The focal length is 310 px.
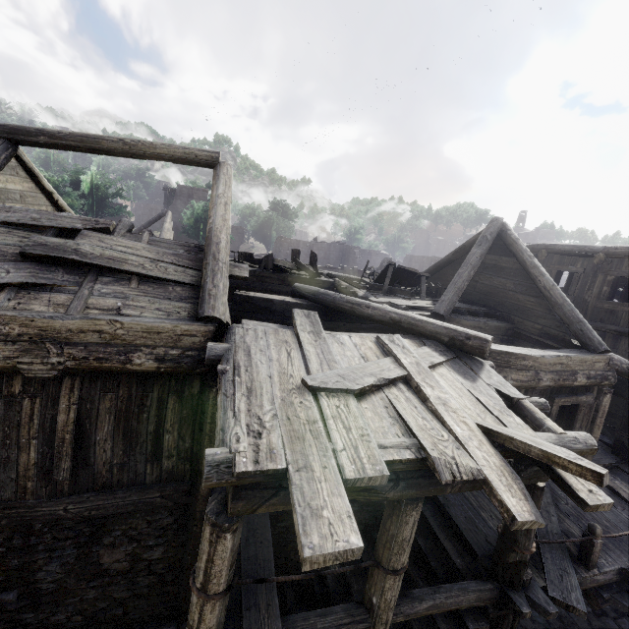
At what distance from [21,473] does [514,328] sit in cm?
1210

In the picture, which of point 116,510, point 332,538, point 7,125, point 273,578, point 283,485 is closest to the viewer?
point 332,538

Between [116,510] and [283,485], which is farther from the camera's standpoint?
[116,510]

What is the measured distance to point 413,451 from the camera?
346cm

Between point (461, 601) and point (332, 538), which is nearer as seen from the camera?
point (332, 538)

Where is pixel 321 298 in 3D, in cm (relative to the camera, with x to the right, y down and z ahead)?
(18, -40, 778)

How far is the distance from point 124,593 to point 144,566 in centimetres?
64

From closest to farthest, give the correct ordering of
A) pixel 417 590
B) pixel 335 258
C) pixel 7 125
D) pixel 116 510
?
pixel 417 590 → pixel 116 510 → pixel 7 125 → pixel 335 258

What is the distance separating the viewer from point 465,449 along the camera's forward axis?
3539mm

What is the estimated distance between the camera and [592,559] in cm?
545

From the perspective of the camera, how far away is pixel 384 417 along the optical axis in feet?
12.7

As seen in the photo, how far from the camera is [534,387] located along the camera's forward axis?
7.25m

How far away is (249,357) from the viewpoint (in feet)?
14.4

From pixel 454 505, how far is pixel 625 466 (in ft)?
21.7

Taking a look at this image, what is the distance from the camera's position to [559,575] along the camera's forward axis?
5.21 meters

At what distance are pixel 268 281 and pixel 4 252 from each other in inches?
287

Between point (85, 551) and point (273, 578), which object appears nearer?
point (273, 578)

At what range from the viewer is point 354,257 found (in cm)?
4562

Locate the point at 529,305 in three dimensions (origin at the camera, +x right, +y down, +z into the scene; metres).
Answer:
(6.56, -0.29, 9.60)

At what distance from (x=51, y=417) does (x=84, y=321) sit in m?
1.54

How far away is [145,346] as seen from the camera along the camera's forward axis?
185 inches

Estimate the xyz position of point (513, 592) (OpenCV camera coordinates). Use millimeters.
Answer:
(3073, 4286, 4855)

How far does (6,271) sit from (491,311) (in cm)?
1167
